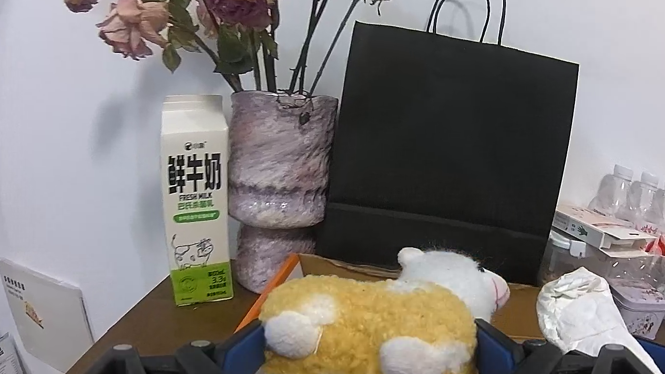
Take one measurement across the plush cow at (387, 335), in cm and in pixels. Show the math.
Physical size: about 7.9 cm
Endpoints: (264, 335), (475, 335)
Apparent size = 475 - 264 = 211 px
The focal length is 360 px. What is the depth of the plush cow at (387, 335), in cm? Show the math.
Depth = focal length * physical size / apparent size = 360 * 7.9 / 211 = 13.5 cm
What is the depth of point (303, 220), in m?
0.389
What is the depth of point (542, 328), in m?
0.173
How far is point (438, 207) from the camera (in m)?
0.382
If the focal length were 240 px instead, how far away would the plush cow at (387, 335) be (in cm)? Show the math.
Depth = focal length * physical size / apparent size = 240 * 7.9 / 211 = 9.0 cm
